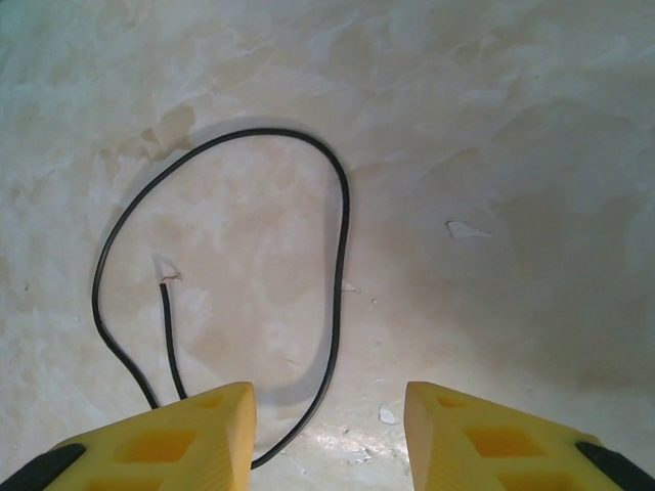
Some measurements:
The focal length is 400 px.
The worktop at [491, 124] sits 5.7 inches from the camera.
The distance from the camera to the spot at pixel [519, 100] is 5.6 inches.
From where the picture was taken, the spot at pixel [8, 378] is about 10.8 inches away.
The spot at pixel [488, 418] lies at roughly 2.8 inches from the camera.
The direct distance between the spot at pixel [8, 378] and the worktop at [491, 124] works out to 13.2 inches.
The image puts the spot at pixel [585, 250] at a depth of 5.2 inches.
